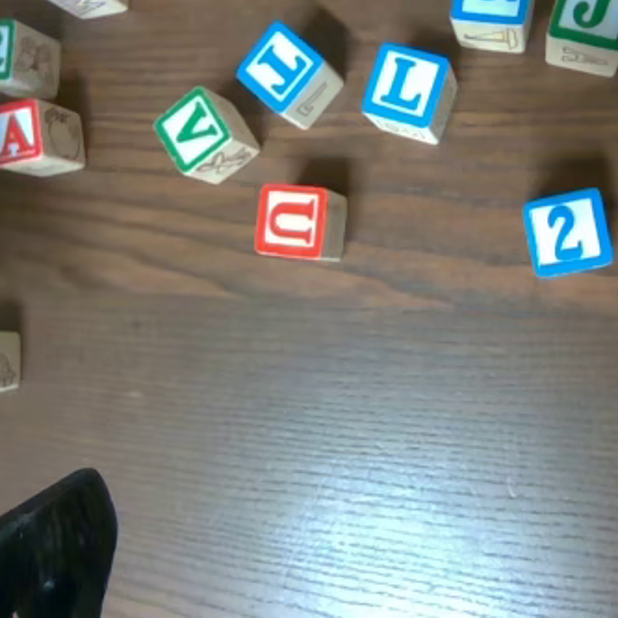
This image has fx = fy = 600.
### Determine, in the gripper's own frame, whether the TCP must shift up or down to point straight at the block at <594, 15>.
Up

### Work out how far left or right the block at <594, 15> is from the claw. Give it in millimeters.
Right by 74 millimeters

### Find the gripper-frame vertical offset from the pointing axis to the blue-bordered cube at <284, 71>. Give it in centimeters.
Up by 4.6 centimeters

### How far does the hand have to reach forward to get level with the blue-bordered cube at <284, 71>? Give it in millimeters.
197 millimeters

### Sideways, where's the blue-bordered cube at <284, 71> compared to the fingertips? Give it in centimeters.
Left by 4.9 centimeters

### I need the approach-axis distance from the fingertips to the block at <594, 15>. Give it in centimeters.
17.8 centimeters

